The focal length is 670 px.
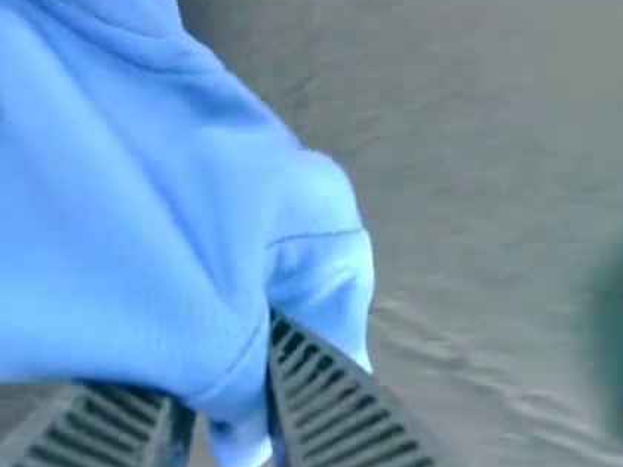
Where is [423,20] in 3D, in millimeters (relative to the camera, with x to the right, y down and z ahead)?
(41, -79, 252)

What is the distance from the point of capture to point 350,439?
3.69 inches

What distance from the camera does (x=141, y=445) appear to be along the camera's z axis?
9.3 cm

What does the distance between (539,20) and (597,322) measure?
0.115 metres

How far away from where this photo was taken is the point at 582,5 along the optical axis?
261 mm

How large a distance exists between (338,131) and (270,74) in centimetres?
3.2

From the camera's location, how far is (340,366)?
108mm

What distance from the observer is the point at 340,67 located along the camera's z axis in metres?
0.248

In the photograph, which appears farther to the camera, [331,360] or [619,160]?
[619,160]

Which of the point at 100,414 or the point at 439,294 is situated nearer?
the point at 100,414

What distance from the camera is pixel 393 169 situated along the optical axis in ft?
0.824

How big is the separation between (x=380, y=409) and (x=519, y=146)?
7.18 inches

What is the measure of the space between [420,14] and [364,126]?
4.7 centimetres

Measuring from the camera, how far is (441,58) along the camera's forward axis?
0.253 meters

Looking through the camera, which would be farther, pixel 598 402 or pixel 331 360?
pixel 598 402

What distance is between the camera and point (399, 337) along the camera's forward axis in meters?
0.253

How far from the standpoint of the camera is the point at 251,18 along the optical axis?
0.242 m

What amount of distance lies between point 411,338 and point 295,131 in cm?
8.7

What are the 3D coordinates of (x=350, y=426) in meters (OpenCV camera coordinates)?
(0.005, 0.027, 0.096)

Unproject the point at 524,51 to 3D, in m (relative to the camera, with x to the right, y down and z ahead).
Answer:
(0.079, -0.068, 0.258)
